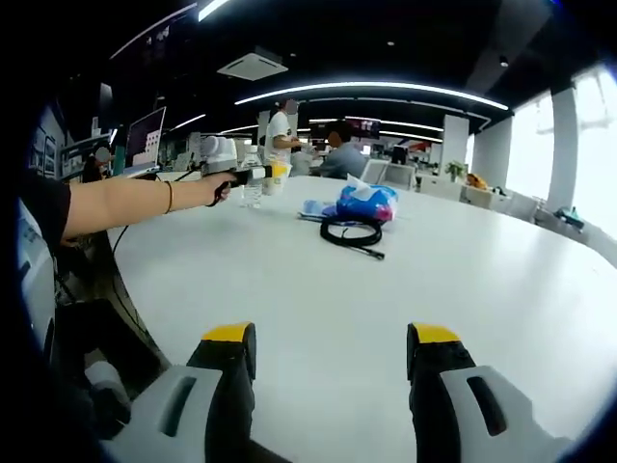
Q: What's the spatial distance between the spot at pixel column 439, row 102 and the spot at pixel column 385, row 333? Report lengths in m.
A: About 5.81 m
Q: Kindly provide the distance between the spot at pixel column 400, row 154 and the spot at pixel column 415, row 186. Report lengths in m.
A: About 0.54 m
Q: Tell me how far into the scene the spot at pixel column 211, row 240 sits, measured from the camera. Report lengths in m.
A: About 0.35 m
Q: What is the distance between the spot at pixel column 370, row 161 and the spot at pixel column 399, row 346, measured point to point? Report lengths in m.
A: About 1.60 m
Q: Could you figure out which of the spot at pixel column 415, row 186 and the spot at pixel column 399, row 346 is farther away?
A: The spot at pixel column 415, row 186
